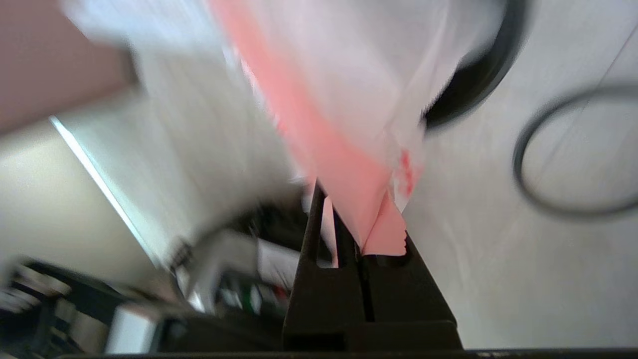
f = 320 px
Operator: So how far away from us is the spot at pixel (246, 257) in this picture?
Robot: Roughly 59.8 centimetres
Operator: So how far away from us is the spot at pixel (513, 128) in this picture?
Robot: Roughly 57.9 centimetres
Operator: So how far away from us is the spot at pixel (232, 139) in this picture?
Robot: Roughly 79.5 centimetres
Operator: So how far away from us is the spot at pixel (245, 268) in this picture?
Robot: Roughly 60.9 centimetres
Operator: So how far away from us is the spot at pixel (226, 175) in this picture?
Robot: Roughly 86.0 centimetres
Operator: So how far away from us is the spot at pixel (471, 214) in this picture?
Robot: Roughly 69.4 centimetres
